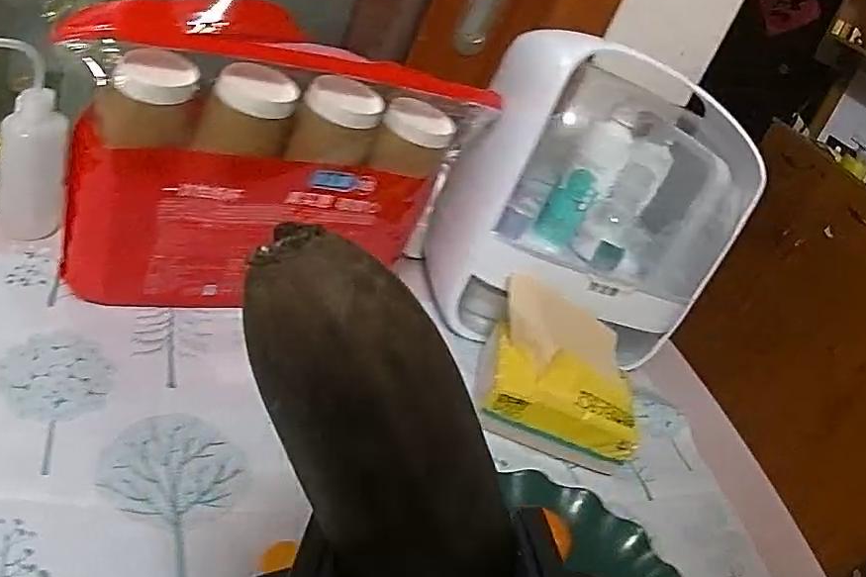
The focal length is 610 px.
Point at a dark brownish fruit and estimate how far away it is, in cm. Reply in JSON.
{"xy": [358, 381], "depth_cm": 8.9}
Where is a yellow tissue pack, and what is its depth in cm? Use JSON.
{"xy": [550, 385], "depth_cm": 46.6}
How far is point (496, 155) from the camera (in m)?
0.48
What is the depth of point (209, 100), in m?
0.35
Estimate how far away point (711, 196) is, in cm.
50.5
